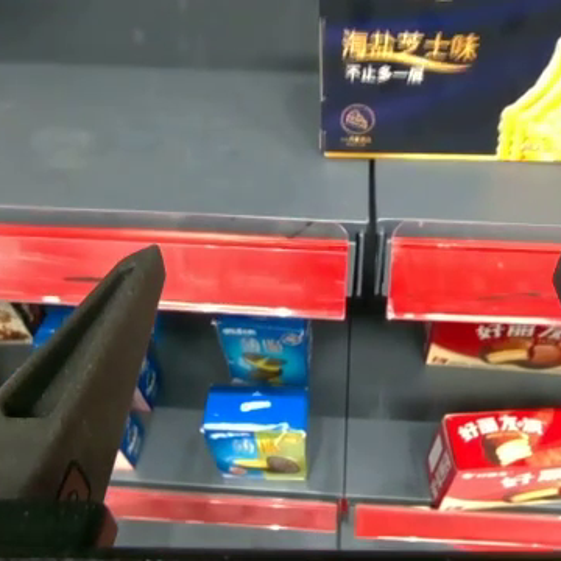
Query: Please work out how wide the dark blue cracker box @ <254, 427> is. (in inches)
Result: 3.7 in
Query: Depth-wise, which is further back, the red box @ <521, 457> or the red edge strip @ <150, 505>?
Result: the red edge strip
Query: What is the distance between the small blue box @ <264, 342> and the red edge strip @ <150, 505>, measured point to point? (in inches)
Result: 8.7 in
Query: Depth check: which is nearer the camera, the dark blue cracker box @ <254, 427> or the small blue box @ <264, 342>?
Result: the dark blue cracker box
